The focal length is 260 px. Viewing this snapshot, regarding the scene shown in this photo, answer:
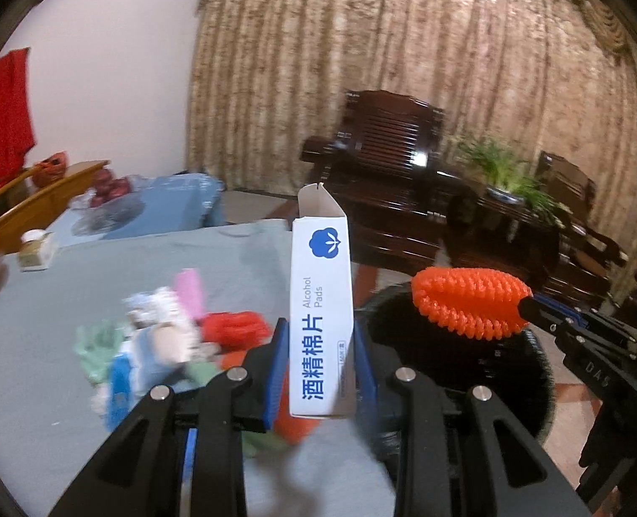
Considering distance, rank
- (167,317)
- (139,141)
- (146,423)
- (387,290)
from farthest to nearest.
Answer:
(139,141) > (387,290) > (167,317) > (146,423)

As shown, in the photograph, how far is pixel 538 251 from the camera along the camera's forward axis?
4.214 ft

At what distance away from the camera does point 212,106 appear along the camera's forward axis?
79.02 inches

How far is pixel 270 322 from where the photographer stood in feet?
1.135

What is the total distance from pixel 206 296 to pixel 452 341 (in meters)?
0.443

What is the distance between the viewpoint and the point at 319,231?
0.462 ft

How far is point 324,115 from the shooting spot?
1.884 metres

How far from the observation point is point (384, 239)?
1340 mm

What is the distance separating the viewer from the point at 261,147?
6.997 feet

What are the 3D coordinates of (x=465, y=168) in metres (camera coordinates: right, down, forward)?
(1.107, -0.687, 1.656)

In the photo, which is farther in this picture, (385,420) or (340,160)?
(340,160)

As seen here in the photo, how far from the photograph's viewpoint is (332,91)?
1739 millimetres

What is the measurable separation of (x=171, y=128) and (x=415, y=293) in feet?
8.584

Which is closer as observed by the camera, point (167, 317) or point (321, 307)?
point (321, 307)

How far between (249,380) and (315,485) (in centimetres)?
19.9

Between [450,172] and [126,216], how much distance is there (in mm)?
1341

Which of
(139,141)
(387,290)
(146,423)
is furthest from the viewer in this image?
(139,141)

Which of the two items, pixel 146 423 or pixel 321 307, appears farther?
pixel 321 307

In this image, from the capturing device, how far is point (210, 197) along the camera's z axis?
0.974m

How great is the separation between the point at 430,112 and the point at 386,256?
1.098 meters

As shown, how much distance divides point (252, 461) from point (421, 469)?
0.229 metres

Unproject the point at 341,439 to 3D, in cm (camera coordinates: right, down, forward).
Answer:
(2.3, 18.2, 21.4)

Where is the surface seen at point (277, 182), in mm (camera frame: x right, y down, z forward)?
(-374, -693, 2278)
